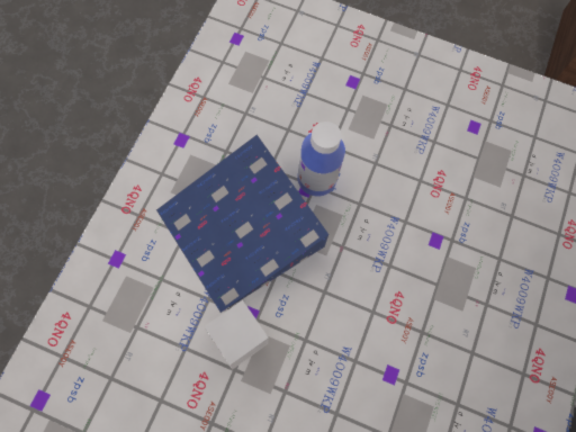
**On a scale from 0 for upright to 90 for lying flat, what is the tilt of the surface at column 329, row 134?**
Approximately 90°

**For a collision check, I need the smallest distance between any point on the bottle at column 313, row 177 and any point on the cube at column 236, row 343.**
Approximately 15.3 cm

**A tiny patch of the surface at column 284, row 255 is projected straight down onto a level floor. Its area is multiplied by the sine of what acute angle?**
Approximately 72°

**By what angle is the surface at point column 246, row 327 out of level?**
Approximately 0°

